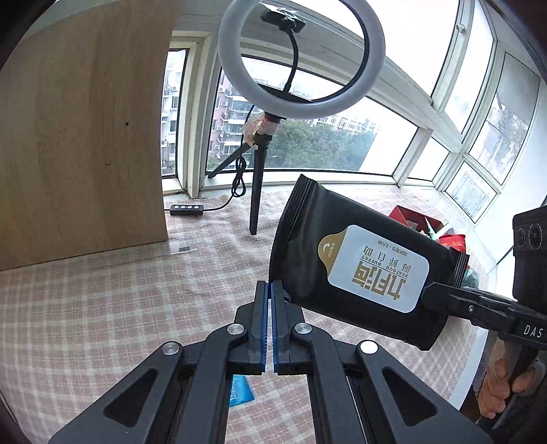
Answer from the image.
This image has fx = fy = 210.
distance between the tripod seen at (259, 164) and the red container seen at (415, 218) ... 49 cm.
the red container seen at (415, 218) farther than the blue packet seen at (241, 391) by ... 32 cm.
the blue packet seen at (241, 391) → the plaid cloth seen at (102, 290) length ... 24 cm.
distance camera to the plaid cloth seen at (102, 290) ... 23 cm.
